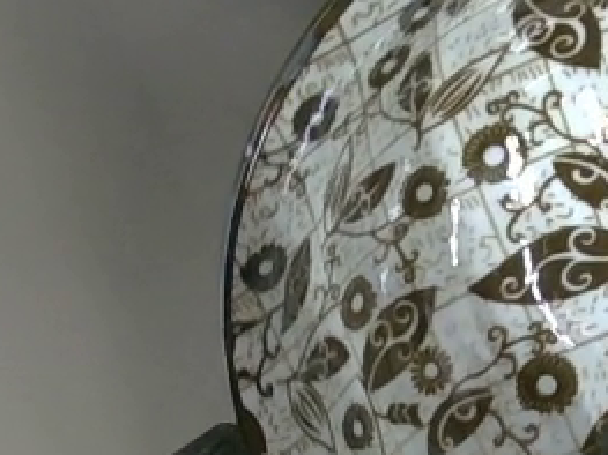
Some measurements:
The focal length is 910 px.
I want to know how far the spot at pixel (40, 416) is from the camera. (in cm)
That's 18.9 centimeters.
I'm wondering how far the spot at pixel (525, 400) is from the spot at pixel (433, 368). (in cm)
About 1.8 centimeters, straight-line.
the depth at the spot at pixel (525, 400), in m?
Maybe 0.150 meters.
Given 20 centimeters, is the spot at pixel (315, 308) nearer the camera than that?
Yes
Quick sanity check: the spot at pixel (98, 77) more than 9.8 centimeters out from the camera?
Yes
